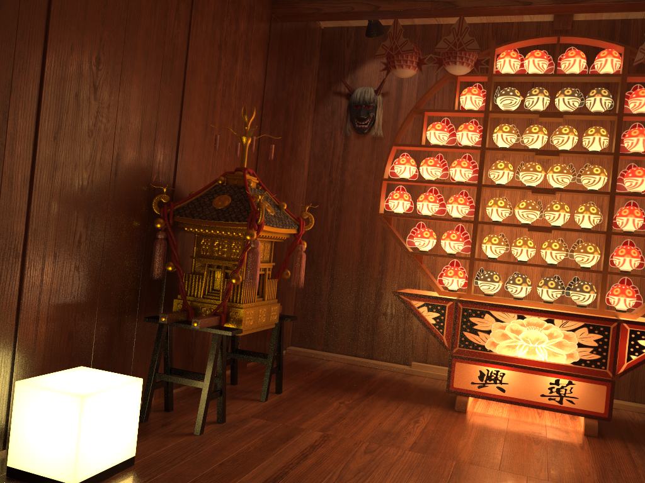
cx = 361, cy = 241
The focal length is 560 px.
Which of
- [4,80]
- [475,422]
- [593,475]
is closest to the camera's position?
[4,80]

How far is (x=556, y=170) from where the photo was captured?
10.4 ft

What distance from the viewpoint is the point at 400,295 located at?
3.30m

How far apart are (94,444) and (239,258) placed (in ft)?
3.16

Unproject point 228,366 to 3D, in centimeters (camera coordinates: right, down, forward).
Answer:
(-82, 78, 346)

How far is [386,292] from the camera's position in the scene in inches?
162

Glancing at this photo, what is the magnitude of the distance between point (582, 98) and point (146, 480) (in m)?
2.92

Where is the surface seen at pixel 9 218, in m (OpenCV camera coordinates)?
(-1.23, -0.08, 1.94)

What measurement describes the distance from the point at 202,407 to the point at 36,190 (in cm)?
109

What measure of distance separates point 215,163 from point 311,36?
1580 millimetres

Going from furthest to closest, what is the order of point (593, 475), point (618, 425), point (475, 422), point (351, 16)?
point (351, 16)
point (618, 425)
point (475, 422)
point (593, 475)

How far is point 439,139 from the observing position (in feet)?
11.2

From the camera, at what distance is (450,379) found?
3.20 metres

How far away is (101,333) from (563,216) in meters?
2.45

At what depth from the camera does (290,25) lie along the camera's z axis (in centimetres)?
381

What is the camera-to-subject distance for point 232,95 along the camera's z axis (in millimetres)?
3209

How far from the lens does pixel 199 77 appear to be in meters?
2.89

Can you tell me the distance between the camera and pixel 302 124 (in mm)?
4141

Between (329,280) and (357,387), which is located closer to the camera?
(357,387)

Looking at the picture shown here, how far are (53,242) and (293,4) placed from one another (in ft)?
7.14

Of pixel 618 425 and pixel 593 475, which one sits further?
pixel 618 425

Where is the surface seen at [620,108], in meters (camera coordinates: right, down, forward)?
(1.43, -0.74, 3.09)
